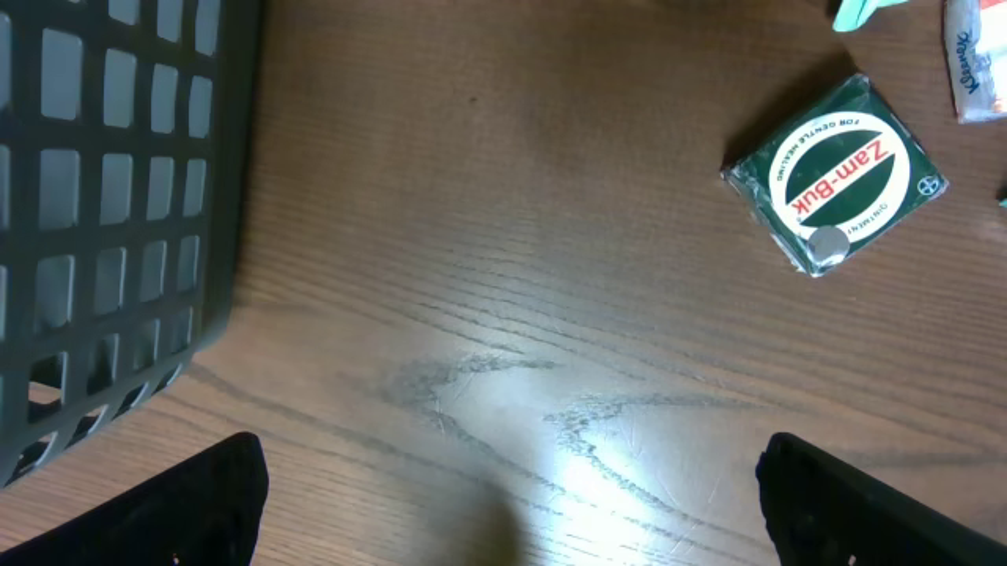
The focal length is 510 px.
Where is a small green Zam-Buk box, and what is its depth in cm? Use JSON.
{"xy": [841, 173], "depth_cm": 21.5}
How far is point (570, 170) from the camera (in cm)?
25.7
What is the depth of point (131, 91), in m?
0.186
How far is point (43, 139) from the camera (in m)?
0.156
